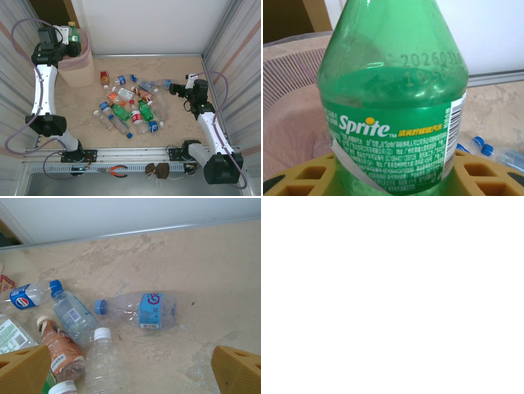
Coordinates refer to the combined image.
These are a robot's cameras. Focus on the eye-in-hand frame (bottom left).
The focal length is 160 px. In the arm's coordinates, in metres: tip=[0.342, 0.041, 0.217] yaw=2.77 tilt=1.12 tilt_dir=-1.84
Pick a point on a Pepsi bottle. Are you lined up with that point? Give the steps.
Pepsi bottle: at (28, 295)
Going straight down, the gripper lands at: (158, 391)
Offset right in the image ≈ -0.286 m
Offset up in the image ≈ 0.198 m
Image right, in the arm's axes = (cos(yaw), sin(yaw)) = (cos(2.77), sin(2.77)) = (-0.932, 0.363)
Image up, in the arm's axes = (-sin(yaw), cos(yaw)) = (-0.363, -0.932)
Move = offset right × image right + offset up × image up = -0.286 × (-0.932, 0.363) + 0.198 × (-0.363, -0.932) = (0.195, -0.288) m
Target = tip + move = (0.342, 0.041) + (0.195, -0.288) = (0.537, -0.247) m
Distance to move = √(0.195² + (-0.288)²) = 0.348 m
Lined up (within 0.02 m)? 0.348 ≥ 0.02, so no
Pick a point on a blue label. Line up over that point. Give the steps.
Blue label: at (142, 310)
Going straight down, the gripper lands at: (158, 391)
Offset right in the image ≈ -0.012 m
Offset up in the image ≈ 0.119 m
Image right, in the arm's axes = (cos(yaw), sin(yaw)) = (cos(2.77), sin(2.77)) = (-0.932, 0.363)
Image up, in the arm's axes = (-sin(yaw), cos(yaw)) = (-0.363, -0.932)
Move = offset right × image right + offset up × image up = -0.012 × (-0.932, 0.363) + 0.119 × (-0.363, -0.932) = (-0.032, -0.115) m
Target = tip + move = (0.342, 0.041) + (-0.032, -0.115) = (0.310, -0.074) m
Distance to move = √((-0.032)² + (-0.115)²) = 0.119 m
Lined up before moving (within 0.02 m)? 0.119 ≥ 0.02, so no
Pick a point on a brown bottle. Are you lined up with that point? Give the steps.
Brown bottle: at (61, 349)
Going straight down, the gripper lands at: (158, 391)
Offset right in the image ≈ -0.153 m
Offset up in the image ≈ 0.059 m
Image right, in the arm's axes = (cos(yaw), sin(yaw)) = (cos(2.77), sin(2.77)) = (-0.932, 0.363)
Image up, in the arm's axes = (-sin(yaw), cos(yaw)) = (-0.363, -0.932)
Move = offset right × image right + offset up × image up = -0.153 × (-0.932, 0.363) + 0.059 × (-0.363, -0.932) = (0.121, -0.111) m
Target = tip + move = (0.342, 0.041) + (0.121, -0.111) = (0.463, -0.070) m
Distance to move = √(0.121² + (-0.111)²) = 0.164 m
Lined up (within 0.02 m)? 0.164 ≥ 0.02, so no
